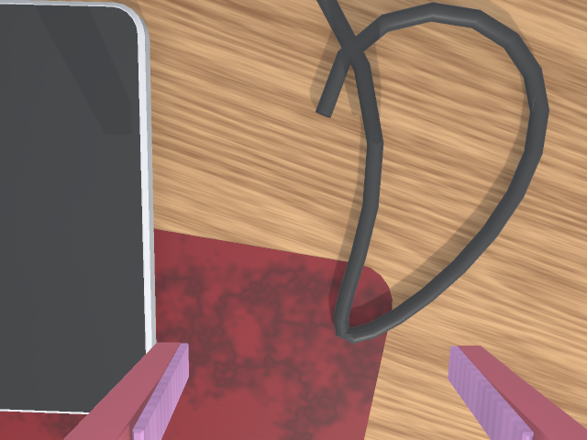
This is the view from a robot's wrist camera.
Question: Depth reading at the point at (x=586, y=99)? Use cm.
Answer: 15.8 cm

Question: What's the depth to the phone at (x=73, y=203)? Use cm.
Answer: 15.9 cm

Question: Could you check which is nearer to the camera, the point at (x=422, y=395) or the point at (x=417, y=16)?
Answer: the point at (x=417, y=16)

